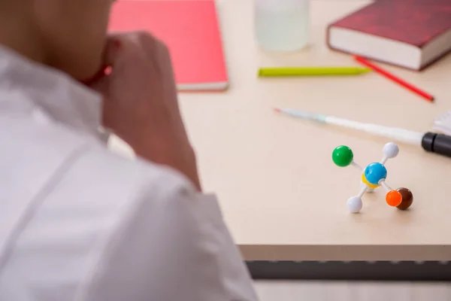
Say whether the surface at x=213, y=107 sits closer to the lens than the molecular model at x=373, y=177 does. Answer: no
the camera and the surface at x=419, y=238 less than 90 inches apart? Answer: yes
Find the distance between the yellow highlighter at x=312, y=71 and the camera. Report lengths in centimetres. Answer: ~121.7 centimetres
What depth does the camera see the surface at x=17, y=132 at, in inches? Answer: ~27.2 inches
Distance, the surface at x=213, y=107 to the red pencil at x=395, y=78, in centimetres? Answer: ~24.1 centimetres
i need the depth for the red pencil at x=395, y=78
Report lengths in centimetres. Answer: ~118.5 centimetres
